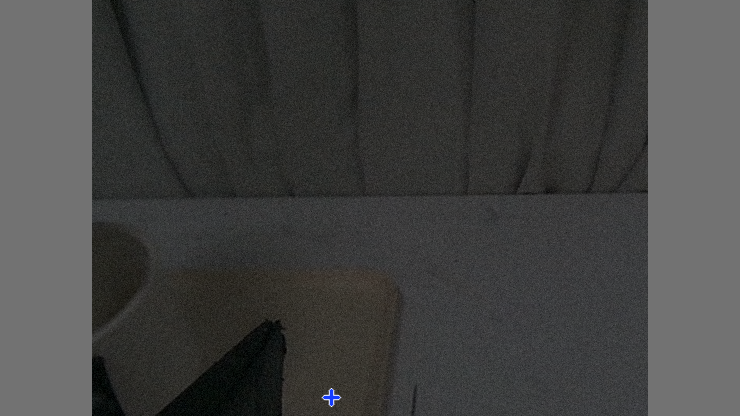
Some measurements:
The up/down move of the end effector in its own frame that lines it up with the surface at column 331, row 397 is 25.7 centimetres down.
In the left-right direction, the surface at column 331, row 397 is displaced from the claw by 9.5 centimetres left.
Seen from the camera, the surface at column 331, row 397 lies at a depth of 41.0 centimetres.
